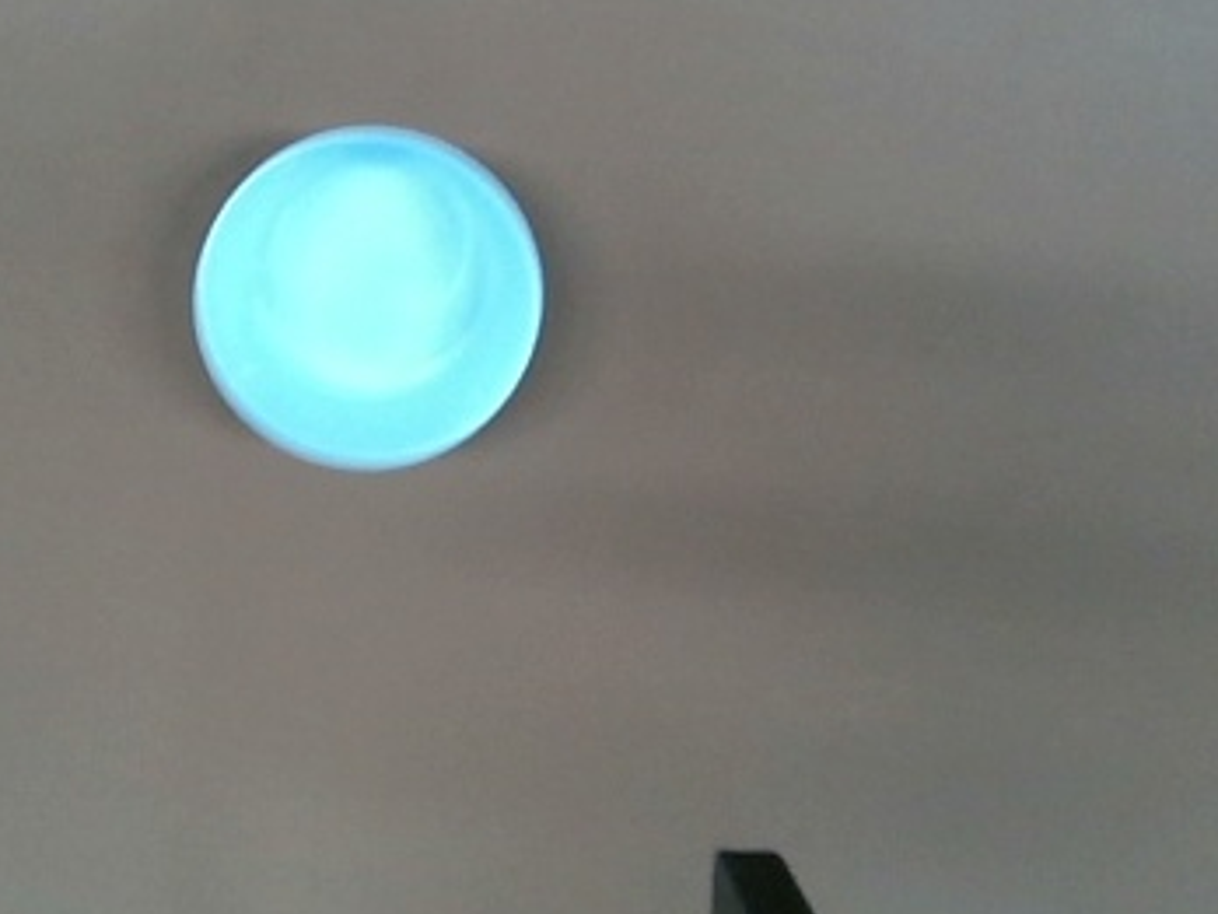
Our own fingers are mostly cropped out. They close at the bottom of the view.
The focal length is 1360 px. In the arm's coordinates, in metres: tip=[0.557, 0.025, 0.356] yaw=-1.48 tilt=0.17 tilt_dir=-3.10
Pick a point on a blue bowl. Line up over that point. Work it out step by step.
Blue bowl: at (372, 292)
Where the gripper would land: (384, 271)
Error right in the image ≈ -0.005 m
Error up in the image ≈ -0.008 m
Image right, in the arm's axes = (cos(yaw), sin(yaw)) = (cos(-1.48), sin(-1.48)) = (0.091, -0.996)
Image up, in the arm's axes = (-sin(yaw), cos(yaw)) = (0.996, 0.091)
Move = error right * image right + error up * image up = -0.005 * (0.091, -0.996) + (-0.008) * (0.996, 0.091) = (-0.008, 0.004) m
New position = tip + move = (0.557, 0.025) + (-0.008, 0.004) = (0.549, 0.029) m
Length of the move = sqrt((-0.008)^2 + 0.004^2) = 0.009 m
Lined up already (within 0.02 m)? 0.009 < 0.02, so yes
